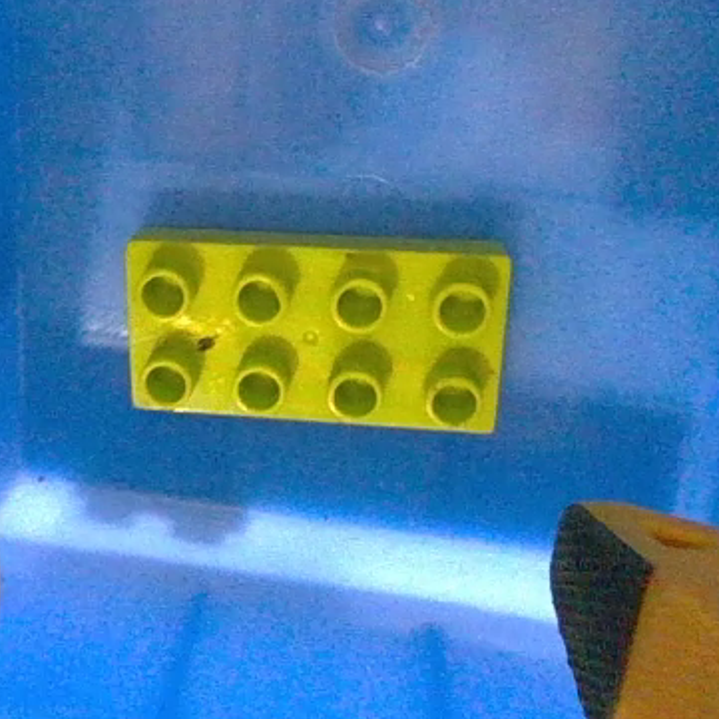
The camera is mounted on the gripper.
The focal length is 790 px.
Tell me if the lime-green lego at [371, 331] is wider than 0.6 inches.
Yes
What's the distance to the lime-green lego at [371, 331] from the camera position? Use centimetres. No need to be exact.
13 centimetres
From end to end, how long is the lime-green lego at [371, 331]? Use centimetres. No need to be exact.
6 centimetres
